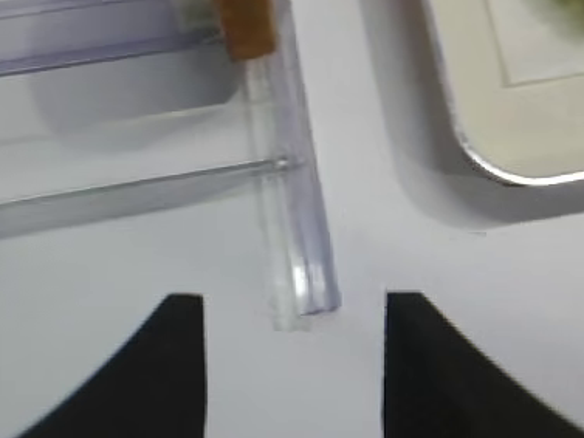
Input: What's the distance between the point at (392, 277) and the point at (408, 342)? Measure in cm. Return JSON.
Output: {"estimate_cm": 19.9}
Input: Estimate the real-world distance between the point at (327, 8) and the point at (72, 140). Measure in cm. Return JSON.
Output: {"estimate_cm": 12.5}
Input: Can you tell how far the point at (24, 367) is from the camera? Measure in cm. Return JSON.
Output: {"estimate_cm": 29.1}
